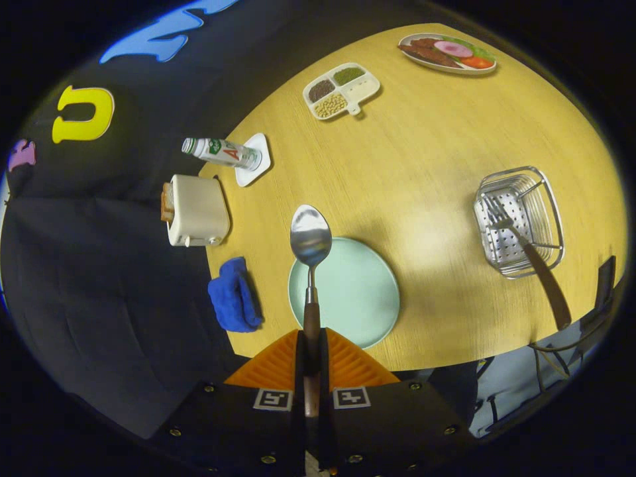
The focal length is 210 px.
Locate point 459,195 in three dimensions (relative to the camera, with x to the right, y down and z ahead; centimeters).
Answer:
(18.4, -6.5, 22.8)

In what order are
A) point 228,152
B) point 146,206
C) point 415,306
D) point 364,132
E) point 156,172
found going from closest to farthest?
point 415,306 < point 364,132 < point 228,152 < point 156,172 < point 146,206

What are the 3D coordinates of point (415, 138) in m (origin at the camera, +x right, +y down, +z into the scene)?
(0.148, -0.173, 0.264)

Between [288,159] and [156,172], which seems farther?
[156,172]

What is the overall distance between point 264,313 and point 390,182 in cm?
40.9

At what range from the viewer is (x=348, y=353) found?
10.1cm

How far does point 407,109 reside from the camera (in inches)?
10.50

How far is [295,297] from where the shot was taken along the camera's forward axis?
1.191 feet

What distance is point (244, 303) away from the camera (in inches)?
16.98

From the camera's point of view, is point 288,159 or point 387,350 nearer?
point 387,350

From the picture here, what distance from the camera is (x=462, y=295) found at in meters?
0.218

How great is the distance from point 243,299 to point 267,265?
0.102 m

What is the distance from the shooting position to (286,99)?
1.440ft

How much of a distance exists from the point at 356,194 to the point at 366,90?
242mm

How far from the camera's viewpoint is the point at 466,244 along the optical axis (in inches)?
8.71

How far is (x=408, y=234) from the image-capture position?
0.901 feet

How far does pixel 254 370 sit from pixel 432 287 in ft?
0.809
